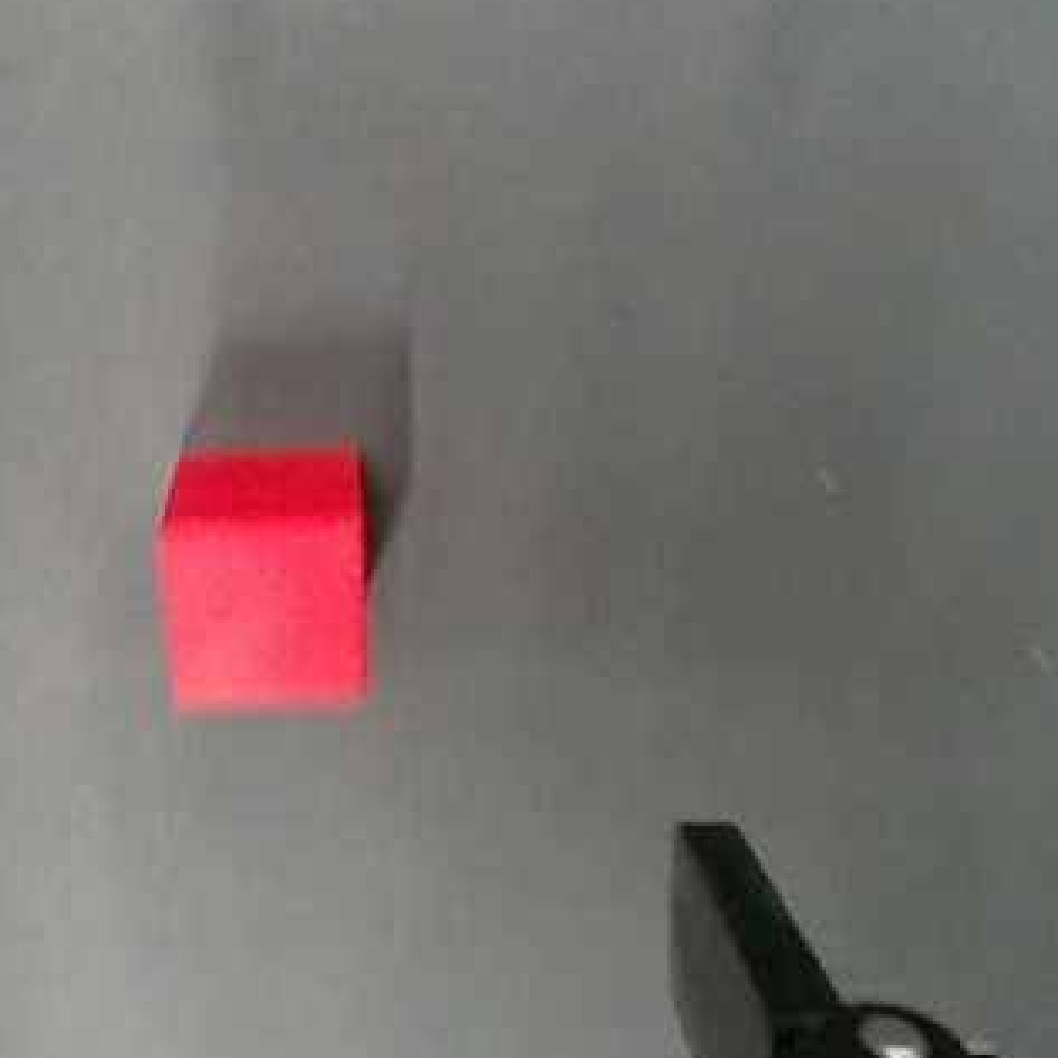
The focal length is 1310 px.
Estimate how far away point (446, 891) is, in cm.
29.0
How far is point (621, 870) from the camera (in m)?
0.289
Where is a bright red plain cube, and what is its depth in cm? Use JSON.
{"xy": [261, 523], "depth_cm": 22.2}
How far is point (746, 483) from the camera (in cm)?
25.7
